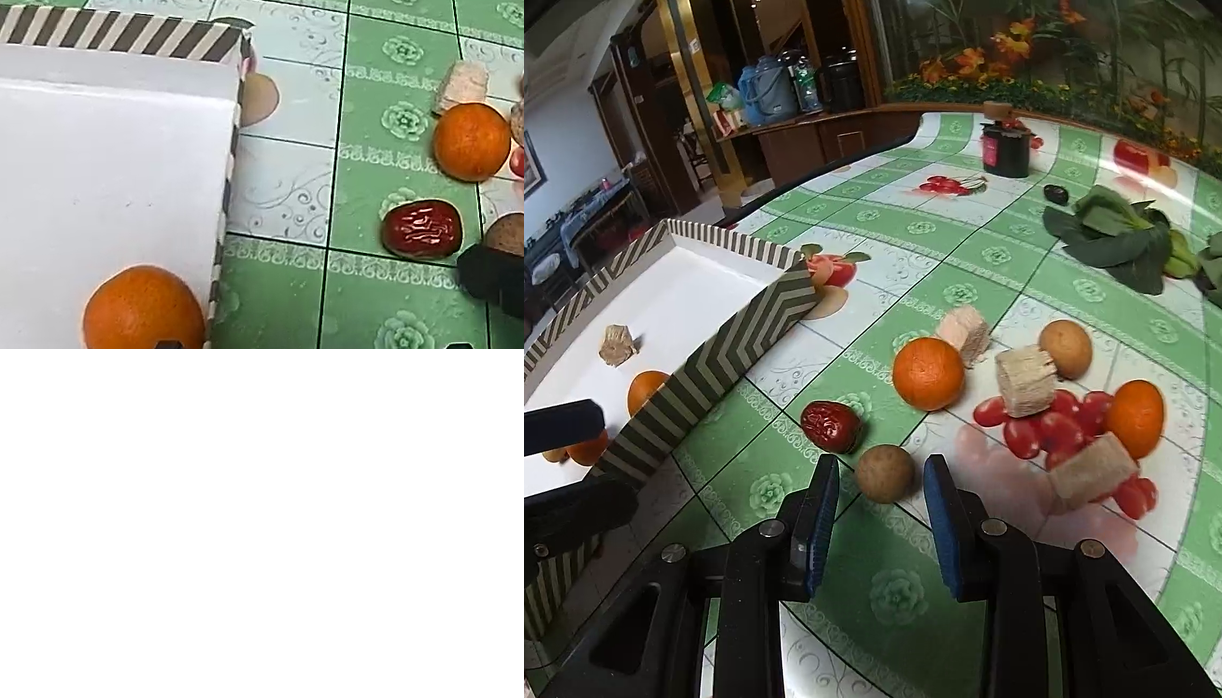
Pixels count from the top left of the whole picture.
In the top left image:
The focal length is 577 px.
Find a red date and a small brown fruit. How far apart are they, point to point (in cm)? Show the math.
Red date: at (422, 230), depth ≈ 19.0 cm
Small brown fruit: at (516, 234), depth ≈ 18.9 cm
Offset in the image plane ≈ 3.3 cm
Depth offset = 19.0 - 18.9 = 0.1 cm
Straight-line distance = √(offset in the image plane² + depth offset²) = √(3.3² + 0.1²) = 3.3 cm
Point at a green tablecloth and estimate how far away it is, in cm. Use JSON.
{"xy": [319, 339], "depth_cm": 18.0}
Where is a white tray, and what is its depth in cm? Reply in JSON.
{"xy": [21, 23], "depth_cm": 20.1}
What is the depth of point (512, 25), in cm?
29.6
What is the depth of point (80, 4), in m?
0.266
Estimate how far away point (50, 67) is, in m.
0.216
